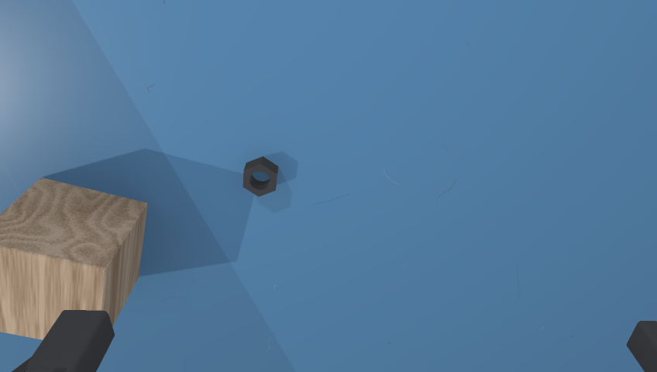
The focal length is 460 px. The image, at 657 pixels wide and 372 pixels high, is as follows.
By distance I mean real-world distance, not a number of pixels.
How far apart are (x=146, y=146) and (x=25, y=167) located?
6.3cm

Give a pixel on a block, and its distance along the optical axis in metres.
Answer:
(67, 255), 0.192 metres

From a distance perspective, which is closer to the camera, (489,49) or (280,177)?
(489,49)

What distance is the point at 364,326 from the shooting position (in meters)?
0.285

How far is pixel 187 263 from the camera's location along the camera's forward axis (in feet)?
0.849

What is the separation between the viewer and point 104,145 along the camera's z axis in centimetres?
22.2

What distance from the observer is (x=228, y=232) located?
0.814ft

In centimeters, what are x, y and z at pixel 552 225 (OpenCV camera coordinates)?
(12.1, 2.2, 24.7)

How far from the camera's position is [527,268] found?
0.858ft

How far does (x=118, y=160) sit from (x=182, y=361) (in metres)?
0.148

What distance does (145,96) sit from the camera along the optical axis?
209 mm

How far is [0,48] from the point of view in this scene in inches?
7.80

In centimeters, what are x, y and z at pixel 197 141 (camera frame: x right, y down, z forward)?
(-6.3, -2.2, 22.1)

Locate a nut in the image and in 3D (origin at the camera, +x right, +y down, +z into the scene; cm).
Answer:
(256, 184), at (-3.6, -0.1, 22.8)

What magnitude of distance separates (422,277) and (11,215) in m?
0.209

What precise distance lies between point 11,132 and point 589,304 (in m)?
0.330

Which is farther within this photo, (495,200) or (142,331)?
(142,331)

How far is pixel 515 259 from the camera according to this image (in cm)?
25.8

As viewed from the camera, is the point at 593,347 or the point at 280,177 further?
the point at 593,347
